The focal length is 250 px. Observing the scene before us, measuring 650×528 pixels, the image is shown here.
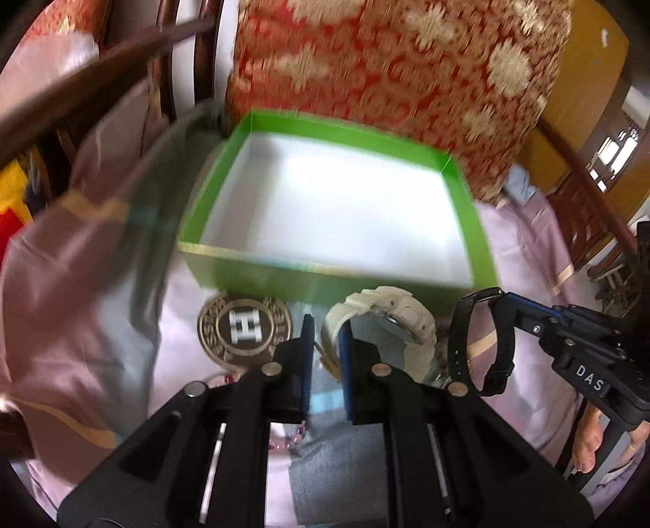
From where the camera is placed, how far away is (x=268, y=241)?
24.8 cm

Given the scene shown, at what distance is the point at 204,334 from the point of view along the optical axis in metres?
0.184

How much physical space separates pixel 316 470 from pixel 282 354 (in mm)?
138

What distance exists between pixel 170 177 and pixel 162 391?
20.2 cm

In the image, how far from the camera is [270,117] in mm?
261

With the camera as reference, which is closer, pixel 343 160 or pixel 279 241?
pixel 279 241

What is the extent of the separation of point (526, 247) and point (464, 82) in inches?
11.86

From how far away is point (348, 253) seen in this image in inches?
10.23

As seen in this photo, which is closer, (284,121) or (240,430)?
(240,430)

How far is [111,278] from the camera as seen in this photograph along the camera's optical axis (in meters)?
0.149

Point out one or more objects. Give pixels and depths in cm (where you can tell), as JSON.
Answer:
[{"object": "gold medallion", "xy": [244, 329], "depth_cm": 19.6}, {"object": "white watch", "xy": [382, 321]}]

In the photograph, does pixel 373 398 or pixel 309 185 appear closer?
pixel 373 398

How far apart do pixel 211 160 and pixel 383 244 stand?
242 mm

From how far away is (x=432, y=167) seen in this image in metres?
0.310

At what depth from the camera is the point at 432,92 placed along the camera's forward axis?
8.53 inches

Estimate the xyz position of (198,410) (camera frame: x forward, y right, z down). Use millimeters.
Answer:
(56, -37, 45)

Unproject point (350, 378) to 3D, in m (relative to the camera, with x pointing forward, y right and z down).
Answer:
(0.080, 0.009, 0.042)

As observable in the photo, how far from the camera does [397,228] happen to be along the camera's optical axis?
29.2 centimetres
